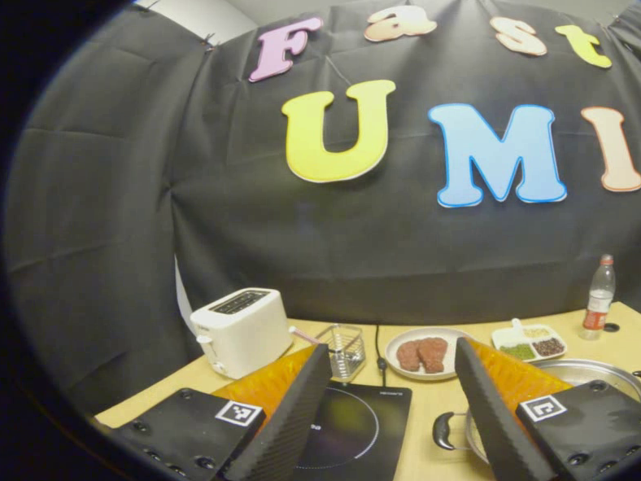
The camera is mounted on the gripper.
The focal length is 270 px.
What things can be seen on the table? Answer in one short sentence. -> The table holds a toaster, a wire basket, a black cooktop, a plate of meat, a divided dish of food, a bottle and a metal pot.
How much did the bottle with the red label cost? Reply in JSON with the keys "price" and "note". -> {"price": null, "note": "The photo doesn't show what the bottle cost, so I can't tell."}
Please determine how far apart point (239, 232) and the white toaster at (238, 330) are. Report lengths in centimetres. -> 43.1
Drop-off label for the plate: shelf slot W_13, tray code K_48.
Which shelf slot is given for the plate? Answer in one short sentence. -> The plate's shelf slot is W_13.
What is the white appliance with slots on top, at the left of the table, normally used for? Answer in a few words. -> Toasting slices of bread.
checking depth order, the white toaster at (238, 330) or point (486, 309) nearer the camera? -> white toaster at (238, 330)
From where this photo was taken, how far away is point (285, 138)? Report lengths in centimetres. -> 75.7
